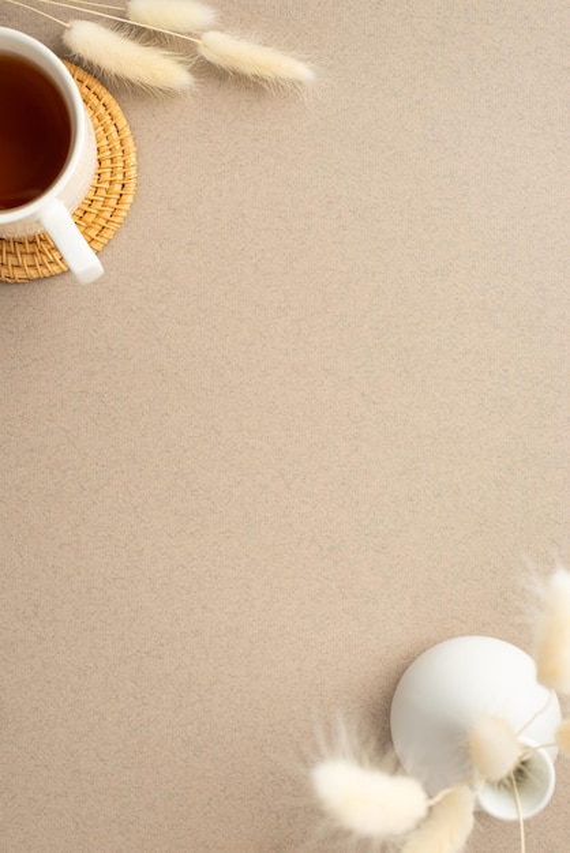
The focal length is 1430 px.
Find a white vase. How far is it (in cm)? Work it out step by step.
Location: (457, 709)
Endpoints: (416, 658), (550, 797)
Span in pixels = sqrt((550 - 416)^2 + (797 - 658)^2) = 193 px
Physical span ≈ 8.9 cm
Depth = focal length * physical span / span in pixels = 1430 * 8.9 / 193 = 65.9 cm
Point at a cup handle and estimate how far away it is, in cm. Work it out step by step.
Location: (70, 241)
Endpoints: (47, 205), (94, 280)
Span in pixels = sqrt((94 - 47)^2 + (280 - 205)^2) = 89 px
Physical span ≈ 4.1 cm
Depth = focal length * physical span / span in pixels = 1430 * 4.1 / 89 = 65.9 cm
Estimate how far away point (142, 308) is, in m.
0.764
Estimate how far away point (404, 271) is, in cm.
76.7
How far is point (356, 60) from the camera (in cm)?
76.9
